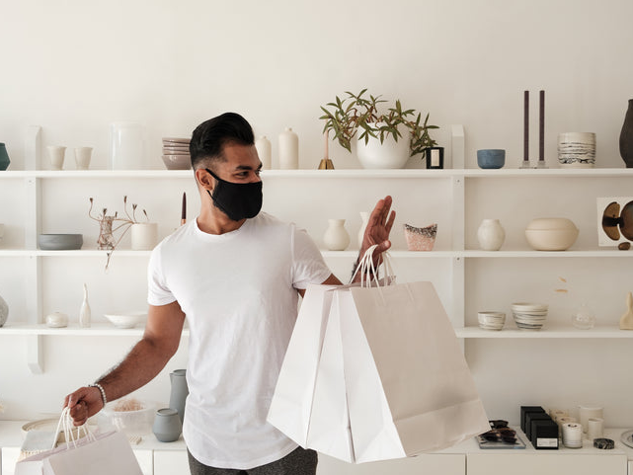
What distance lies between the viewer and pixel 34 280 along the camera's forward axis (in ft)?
9.79

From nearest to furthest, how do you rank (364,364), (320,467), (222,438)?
1. (364,364)
2. (222,438)
3. (320,467)

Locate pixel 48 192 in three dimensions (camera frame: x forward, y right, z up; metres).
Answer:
(3.04, -1.19, 0.20)

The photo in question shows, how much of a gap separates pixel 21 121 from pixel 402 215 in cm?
174

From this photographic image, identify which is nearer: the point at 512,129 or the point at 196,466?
the point at 196,466

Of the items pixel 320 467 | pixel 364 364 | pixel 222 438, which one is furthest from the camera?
pixel 320 467

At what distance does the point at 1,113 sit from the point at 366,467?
86.2 inches

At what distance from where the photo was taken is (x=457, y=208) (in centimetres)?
280

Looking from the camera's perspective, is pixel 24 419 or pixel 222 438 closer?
pixel 222 438

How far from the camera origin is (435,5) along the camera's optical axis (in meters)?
2.88

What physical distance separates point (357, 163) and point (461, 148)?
0.44 metres

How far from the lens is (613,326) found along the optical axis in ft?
9.32

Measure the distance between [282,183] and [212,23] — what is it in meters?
0.76

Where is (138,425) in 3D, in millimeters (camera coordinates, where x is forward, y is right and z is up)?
(2830, -734, -774)

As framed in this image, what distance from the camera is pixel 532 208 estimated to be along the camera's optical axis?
2.88m

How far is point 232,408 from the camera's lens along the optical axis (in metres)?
1.67

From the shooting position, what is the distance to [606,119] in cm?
285

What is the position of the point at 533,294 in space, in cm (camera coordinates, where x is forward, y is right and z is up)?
(289, 92, -24)

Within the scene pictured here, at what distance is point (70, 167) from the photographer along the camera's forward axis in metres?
3.03

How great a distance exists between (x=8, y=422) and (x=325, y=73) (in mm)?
2067

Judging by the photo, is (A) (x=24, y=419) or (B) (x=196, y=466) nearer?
(B) (x=196, y=466)

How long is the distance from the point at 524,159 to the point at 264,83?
1138 millimetres

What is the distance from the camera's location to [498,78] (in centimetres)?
288
